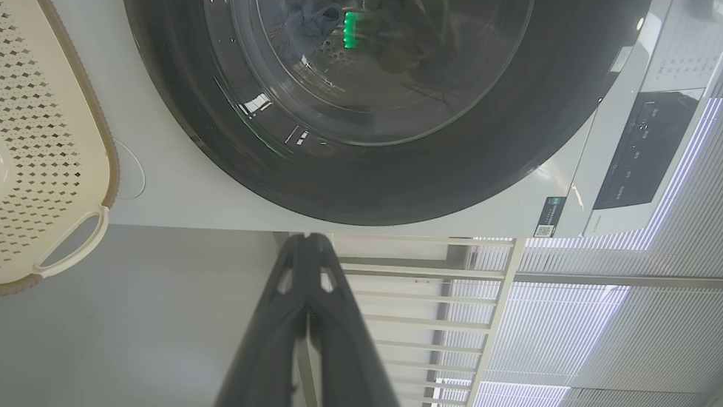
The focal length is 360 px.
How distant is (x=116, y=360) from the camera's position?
0.587m

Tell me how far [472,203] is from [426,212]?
0.049 metres

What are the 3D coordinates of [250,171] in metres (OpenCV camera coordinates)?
(-0.126, -0.035, 0.400)

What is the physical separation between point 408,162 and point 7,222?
1.513ft

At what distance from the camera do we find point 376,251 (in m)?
1.730

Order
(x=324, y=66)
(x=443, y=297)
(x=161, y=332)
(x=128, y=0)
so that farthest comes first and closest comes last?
(x=443, y=297)
(x=161, y=332)
(x=324, y=66)
(x=128, y=0)

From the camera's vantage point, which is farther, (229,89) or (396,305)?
(396,305)

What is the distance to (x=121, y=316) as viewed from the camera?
0.598 m

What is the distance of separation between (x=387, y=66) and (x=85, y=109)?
1.145 feet

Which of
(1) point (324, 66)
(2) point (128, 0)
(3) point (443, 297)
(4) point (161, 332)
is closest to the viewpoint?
(2) point (128, 0)

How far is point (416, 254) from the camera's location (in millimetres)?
1724

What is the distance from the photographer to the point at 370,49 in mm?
400

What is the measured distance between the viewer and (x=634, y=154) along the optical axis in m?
0.429

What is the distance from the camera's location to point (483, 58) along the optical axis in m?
0.371

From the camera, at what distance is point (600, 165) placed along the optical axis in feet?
1.429

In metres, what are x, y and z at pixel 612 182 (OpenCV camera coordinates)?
(0.293, -0.025, 0.451)

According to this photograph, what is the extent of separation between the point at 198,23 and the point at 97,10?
0.430 feet

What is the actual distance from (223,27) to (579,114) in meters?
0.358

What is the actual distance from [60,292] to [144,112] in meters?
0.296

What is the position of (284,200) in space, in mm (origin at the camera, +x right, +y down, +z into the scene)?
(-91, -2, 419)

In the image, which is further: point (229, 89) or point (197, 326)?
point (197, 326)

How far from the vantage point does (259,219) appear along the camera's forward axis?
501 mm
